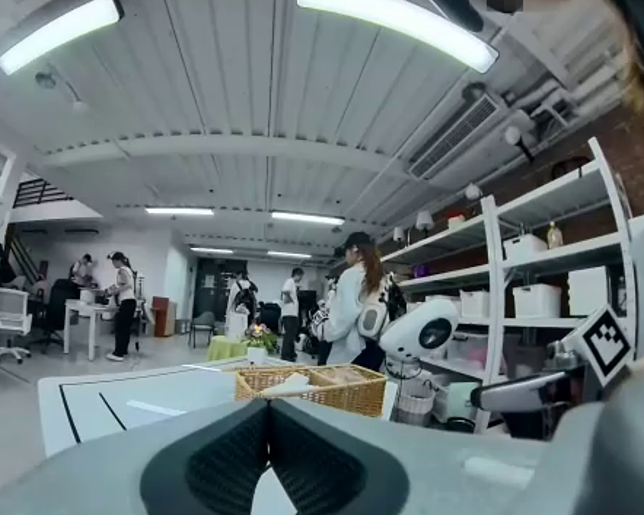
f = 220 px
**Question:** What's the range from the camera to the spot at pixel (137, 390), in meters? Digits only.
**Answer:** 0.32

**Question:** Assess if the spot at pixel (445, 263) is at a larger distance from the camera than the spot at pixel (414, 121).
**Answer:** Yes

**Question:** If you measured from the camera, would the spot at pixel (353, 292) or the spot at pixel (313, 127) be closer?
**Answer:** spot at pixel (353, 292)

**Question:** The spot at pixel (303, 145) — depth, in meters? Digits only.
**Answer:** 2.55

